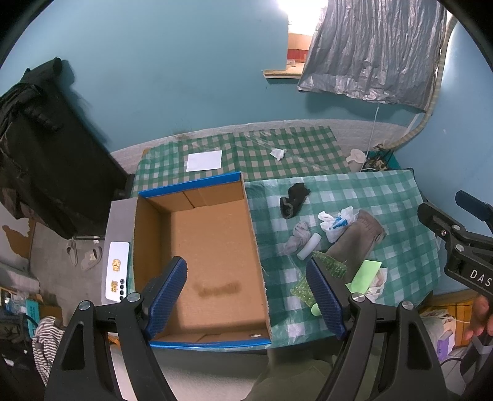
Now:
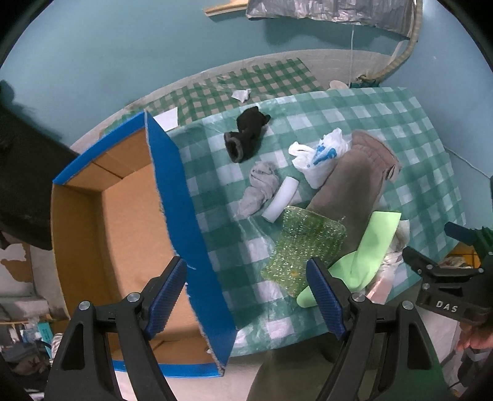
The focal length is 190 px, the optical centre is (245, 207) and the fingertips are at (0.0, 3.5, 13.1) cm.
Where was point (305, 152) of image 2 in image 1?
[328, 219]
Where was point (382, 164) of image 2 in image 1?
[374, 232]
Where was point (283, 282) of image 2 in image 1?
[304, 297]
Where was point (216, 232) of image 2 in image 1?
[265, 261]
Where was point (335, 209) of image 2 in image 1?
[341, 256]
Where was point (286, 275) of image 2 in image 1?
[307, 293]
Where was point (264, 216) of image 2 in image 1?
[298, 255]
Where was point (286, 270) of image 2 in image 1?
[307, 290]
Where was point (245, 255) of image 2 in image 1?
[282, 278]
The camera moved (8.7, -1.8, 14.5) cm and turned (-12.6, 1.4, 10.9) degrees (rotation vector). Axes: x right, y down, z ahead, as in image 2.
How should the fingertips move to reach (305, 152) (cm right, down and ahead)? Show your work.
Match in image 1: (328, 219)
Lens distortion: too large to triangulate
Depth ≈ 25.7 cm
Right of the camera ≈ 8.7 cm
Down from the camera ≈ -8.0 cm
Offset = (right, down, depth) - fingertips = (8.7, -8.0, 25.7) - (0.0, 3.5, 13.1) = (8.7, -11.5, 12.6) cm
If I closed now, would that point be between the fingertips? no
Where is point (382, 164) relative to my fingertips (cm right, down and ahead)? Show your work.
Match in image 1: (374, 232)
Lens distortion: too large to triangulate
Depth ≈ 19.0 cm
Right of the camera ≈ 17.4 cm
Down from the camera ≈ -5.5 cm
Offset = (right, down, depth) - fingertips = (17.4, -5.5, 19.0) - (0.0, 3.5, 13.1) = (17.4, -9.0, 5.9) cm
If I closed now, would that point be between the fingertips? no
